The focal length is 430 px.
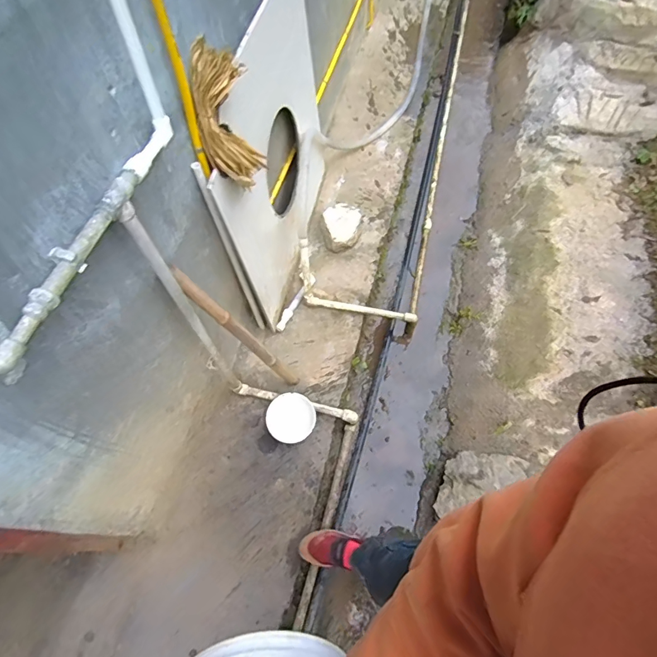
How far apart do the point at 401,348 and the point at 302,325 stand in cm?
39.7

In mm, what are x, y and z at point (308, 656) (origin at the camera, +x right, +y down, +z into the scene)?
(-26, 436, 575)

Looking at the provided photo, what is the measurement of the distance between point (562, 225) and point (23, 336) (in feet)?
6.046

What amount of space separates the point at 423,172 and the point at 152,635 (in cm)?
210.8

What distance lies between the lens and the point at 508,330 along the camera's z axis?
158.1cm

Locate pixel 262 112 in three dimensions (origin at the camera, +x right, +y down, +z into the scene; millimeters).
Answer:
(-240, -790, 1586)

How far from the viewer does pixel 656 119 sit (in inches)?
77.37

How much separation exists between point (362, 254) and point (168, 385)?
3.304 ft

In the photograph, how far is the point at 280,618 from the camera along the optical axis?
1.232 meters

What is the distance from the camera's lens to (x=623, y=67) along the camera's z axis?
209.6cm

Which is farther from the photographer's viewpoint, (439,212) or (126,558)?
(439,212)

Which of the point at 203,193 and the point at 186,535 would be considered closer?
the point at 203,193

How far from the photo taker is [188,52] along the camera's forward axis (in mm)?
851

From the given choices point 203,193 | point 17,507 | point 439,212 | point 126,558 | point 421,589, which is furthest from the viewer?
point 439,212

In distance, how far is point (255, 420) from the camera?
4.835 feet

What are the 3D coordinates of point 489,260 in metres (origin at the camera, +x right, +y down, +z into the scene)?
(0.675, -0.283, 1.808)

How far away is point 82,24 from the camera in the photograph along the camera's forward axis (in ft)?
1.979

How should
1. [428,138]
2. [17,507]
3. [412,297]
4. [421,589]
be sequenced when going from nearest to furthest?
[421,589] → [17,507] → [412,297] → [428,138]

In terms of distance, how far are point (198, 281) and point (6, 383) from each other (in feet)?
1.997

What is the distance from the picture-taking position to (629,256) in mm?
1686

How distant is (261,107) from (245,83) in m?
0.098

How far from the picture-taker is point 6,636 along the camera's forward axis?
121.8 cm

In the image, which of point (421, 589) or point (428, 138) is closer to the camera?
point (421, 589)
